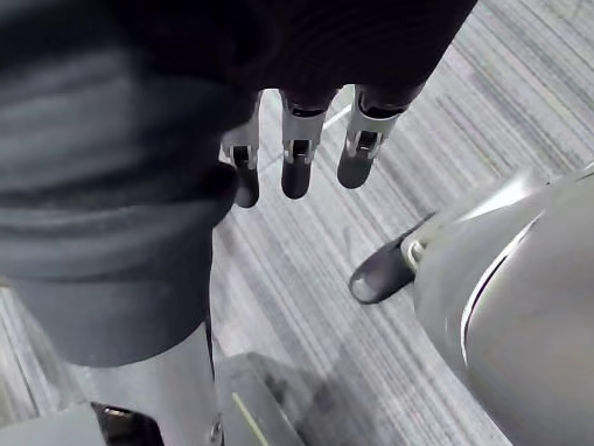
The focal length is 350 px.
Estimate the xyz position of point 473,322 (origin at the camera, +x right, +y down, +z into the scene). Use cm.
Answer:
(7.9, 4.5, 16.4)

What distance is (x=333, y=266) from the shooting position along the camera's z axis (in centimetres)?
59.2

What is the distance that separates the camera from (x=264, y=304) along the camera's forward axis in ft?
1.98

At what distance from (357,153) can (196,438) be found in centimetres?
12.5

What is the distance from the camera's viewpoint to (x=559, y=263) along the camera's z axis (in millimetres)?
128

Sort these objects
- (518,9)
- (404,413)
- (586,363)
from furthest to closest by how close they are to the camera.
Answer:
(518,9)
(404,413)
(586,363)

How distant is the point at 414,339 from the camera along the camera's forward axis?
54.5 centimetres

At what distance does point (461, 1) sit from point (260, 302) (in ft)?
1.87

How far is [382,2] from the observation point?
0.07 metres

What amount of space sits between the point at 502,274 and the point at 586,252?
0.04 metres

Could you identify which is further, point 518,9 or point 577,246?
point 518,9

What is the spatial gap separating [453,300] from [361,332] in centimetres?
38.7

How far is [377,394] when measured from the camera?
21.22 inches

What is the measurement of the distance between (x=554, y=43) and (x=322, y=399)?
675mm

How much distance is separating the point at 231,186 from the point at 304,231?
55.5cm

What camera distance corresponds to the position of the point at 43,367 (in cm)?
67.7

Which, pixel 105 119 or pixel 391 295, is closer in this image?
pixel 105 119

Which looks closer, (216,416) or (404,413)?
(216,416)

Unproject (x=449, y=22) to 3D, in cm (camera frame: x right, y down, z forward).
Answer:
(3.2, -4.2, 7.9)

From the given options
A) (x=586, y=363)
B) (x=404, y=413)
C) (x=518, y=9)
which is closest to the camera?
(x=586, y=363)

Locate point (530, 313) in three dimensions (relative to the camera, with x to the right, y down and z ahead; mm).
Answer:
(85, 33, 134)

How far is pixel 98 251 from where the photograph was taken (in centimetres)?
4.8

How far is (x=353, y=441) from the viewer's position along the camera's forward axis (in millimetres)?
533
